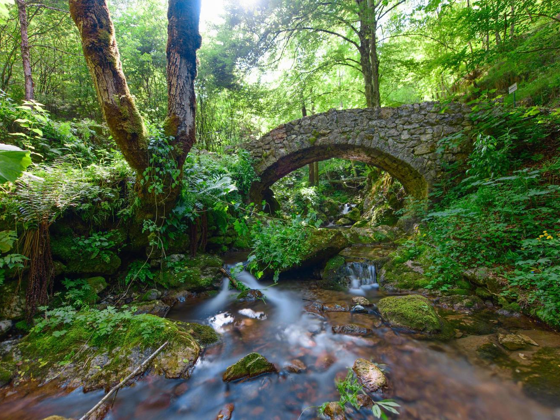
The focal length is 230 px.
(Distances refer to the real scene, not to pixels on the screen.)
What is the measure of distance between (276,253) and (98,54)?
3206 millimetres

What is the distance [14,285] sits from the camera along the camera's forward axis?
2.52 metres

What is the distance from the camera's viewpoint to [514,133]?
4.49m

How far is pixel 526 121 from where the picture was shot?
4.44m

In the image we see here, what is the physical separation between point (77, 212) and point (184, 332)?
7.33 feet

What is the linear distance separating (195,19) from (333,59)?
6561 millimetres

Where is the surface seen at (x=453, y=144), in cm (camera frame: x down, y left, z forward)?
(-157, -417, 532)

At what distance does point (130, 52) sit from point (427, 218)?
10322 millimetres

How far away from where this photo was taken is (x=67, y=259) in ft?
9.75

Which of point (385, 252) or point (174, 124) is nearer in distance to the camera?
point (174, 124)

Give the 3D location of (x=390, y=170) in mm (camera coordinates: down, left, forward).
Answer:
(-1208, -3444, 6949)

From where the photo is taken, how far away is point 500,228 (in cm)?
307

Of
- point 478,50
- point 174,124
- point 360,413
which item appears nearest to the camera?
point 360,413

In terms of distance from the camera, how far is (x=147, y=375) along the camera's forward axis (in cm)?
201

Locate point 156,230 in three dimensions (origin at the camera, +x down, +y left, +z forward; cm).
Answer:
(30, 183, 351)

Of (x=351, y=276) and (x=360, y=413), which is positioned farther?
(x=351, y=276)

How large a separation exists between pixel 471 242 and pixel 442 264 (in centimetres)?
54

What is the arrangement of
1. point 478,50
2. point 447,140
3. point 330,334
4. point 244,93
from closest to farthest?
point 330,334, point 478,50, point 447,140, point 244,93

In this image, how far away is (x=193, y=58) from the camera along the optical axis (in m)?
3.31

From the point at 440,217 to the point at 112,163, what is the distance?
5.99m

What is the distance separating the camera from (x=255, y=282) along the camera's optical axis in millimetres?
4380

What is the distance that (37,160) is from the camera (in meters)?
3.68

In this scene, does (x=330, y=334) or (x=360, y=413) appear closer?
(x=360, y=413)
